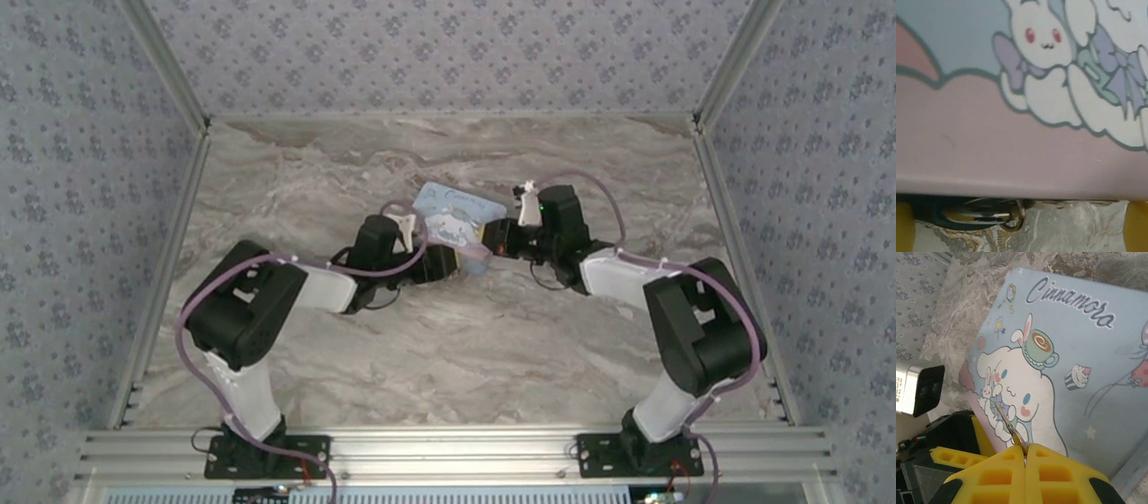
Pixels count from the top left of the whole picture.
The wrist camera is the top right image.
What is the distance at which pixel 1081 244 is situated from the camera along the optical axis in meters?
0.169

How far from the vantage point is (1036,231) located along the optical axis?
0.484 ft

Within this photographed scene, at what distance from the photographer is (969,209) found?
99 mm

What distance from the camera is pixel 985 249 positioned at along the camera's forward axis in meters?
0.127

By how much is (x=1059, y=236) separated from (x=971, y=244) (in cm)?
5.2

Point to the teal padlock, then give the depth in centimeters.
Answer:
[969, 214], 9.9 centimeters

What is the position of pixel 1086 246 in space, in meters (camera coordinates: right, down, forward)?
(0.034, 0.062, 0.172)

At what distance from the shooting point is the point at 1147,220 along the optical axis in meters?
0.081

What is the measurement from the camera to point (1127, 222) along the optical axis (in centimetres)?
9.4

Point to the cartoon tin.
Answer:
[993, 66]

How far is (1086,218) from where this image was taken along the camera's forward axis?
0.574 ft

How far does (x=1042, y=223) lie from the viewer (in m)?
0.151

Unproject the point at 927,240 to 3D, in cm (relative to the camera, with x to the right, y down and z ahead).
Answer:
(-3.2, 3.8, 11.0)
